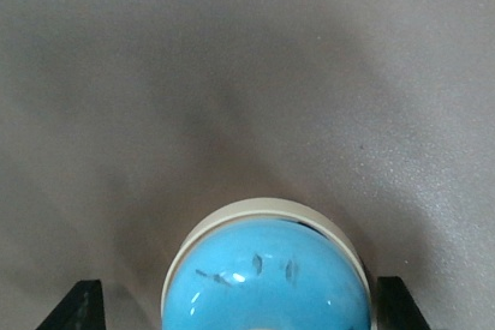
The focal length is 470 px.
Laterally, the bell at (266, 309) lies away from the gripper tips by 9 millimeters to the right.
